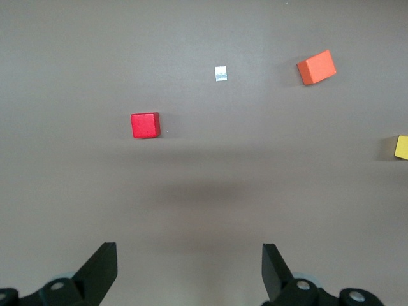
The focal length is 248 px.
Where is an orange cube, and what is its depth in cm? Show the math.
Location: (316, 67)
Edge pixels: (312, 56), (322, 80)
Size in the image = sqrt((322 - 312)**2 + (80 - 56)**2) = 26 px
True size ~ 5.0 cm
Distance = focal length * true size / size in the image = 248 * 5.0 / 26 = 47.7 cm
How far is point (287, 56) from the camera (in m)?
0.525
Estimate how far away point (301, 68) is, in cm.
50.9
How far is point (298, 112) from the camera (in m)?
0.550
